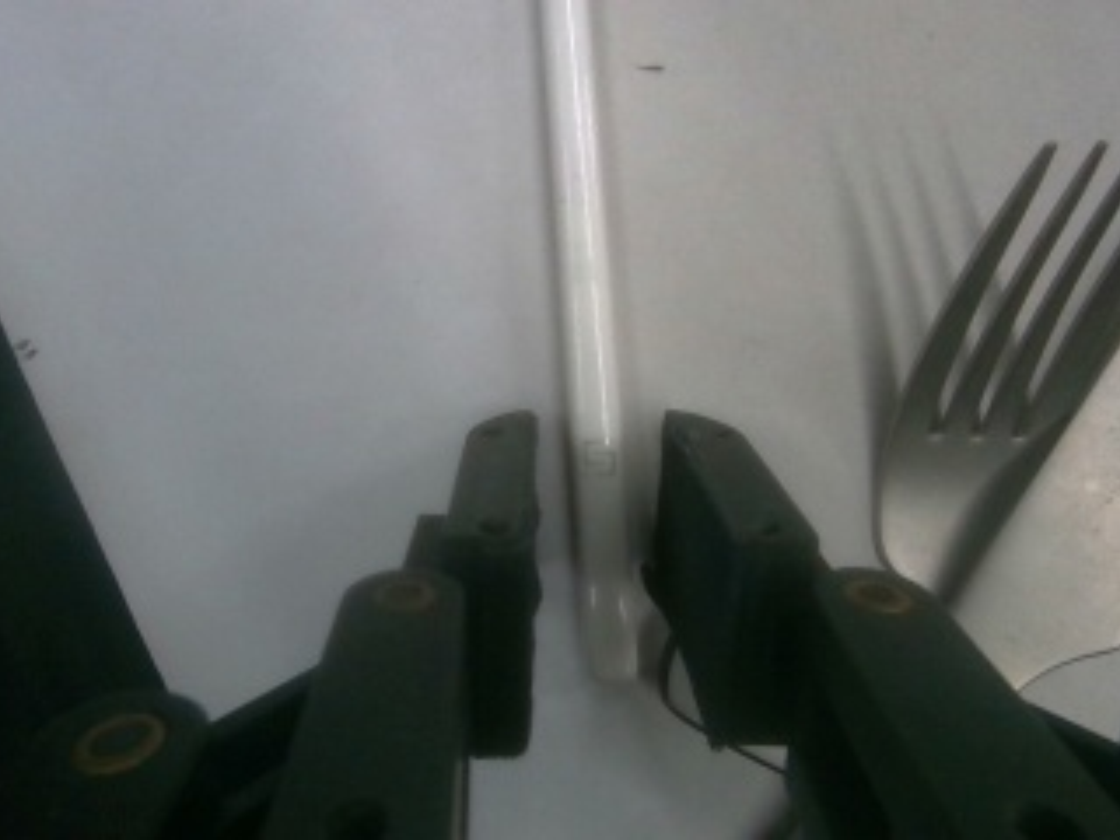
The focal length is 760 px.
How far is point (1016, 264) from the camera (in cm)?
10.7
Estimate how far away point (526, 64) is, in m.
0.105
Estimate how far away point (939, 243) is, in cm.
10.7
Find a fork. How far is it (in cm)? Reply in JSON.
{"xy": [992, 393], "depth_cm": 10.7}
